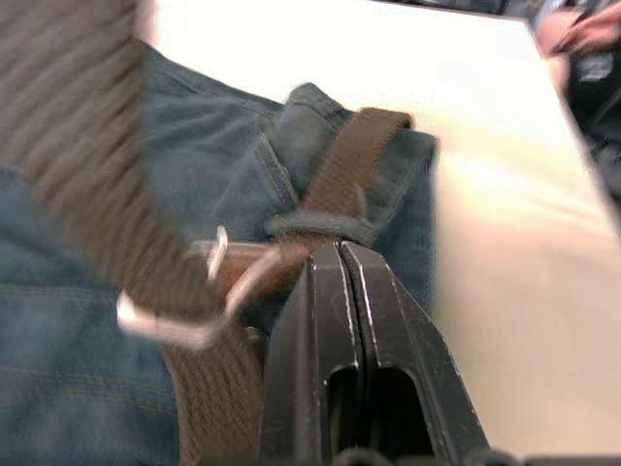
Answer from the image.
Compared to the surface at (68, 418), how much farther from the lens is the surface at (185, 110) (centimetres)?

14

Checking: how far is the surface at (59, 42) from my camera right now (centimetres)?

6

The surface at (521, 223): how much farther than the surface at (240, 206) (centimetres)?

4

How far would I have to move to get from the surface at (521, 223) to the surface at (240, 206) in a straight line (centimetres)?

17

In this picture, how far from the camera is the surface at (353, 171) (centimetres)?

20

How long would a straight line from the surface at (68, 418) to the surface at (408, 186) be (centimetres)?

17

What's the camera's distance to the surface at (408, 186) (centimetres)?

20

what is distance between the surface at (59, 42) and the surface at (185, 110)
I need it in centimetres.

21

